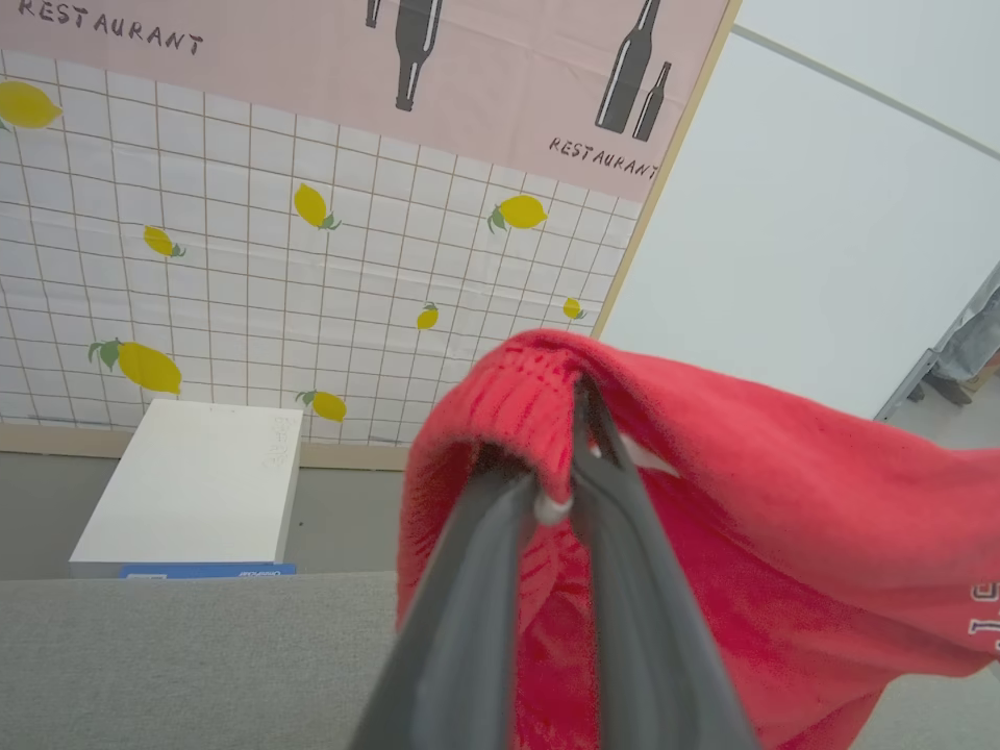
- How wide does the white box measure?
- approximately 9.0 inches
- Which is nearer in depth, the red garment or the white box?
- the red garment
